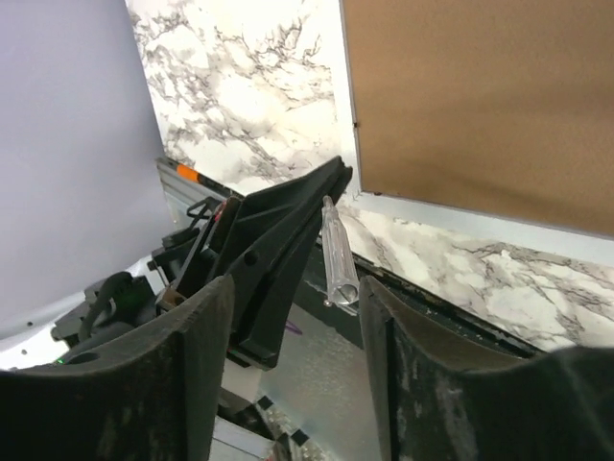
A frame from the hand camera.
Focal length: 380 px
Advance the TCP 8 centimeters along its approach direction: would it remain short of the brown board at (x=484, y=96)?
yes
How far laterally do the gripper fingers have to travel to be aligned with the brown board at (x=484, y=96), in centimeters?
12 centimeters to the right
